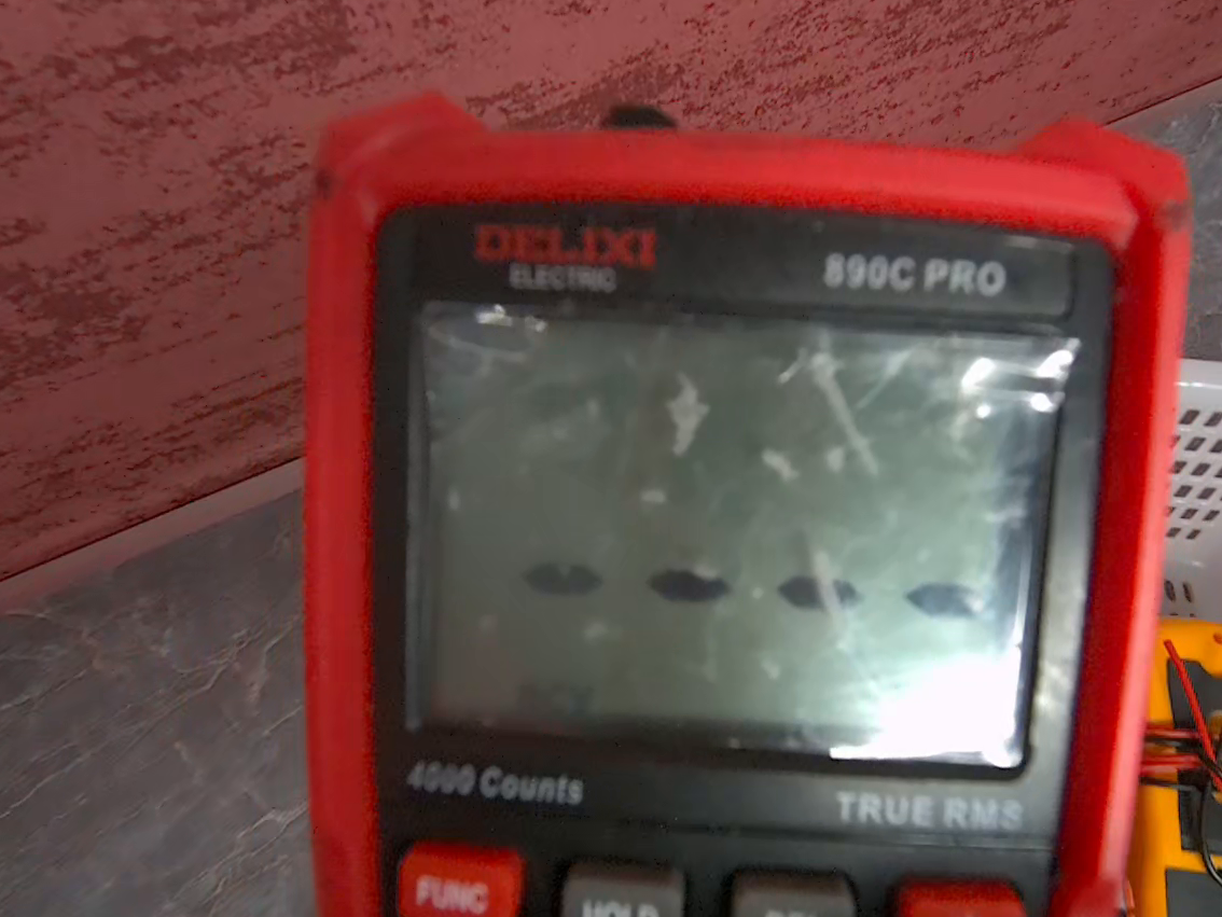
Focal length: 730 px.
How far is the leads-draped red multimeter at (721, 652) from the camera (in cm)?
6.4
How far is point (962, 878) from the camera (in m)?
0.065
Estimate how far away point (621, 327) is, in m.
0.063
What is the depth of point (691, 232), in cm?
6.2
